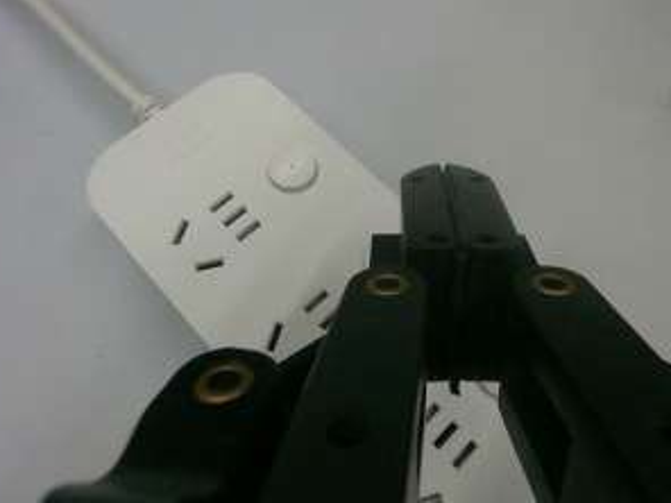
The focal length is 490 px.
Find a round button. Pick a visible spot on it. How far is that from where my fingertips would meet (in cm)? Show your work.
Where the fingertips would meet: at (452, 240), depth ≈ 11.2 cm
Round button: at (293, 168), depth ≈ 15.0 cm
Ahead = object depth - fingertip depth = 15.0 - 11.2 = 3.8 cm
Right of the fingertips ≈ -4.5 cm
Down from the fingertips ≈ -2.1 cm
Total distance = √(ahead² + right² + down²) = √(3.8² + (-4.5)² + (-2.1)²) = 6.3 cm
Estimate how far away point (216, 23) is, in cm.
21.3
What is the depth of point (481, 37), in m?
0.216
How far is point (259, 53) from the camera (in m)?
0.207
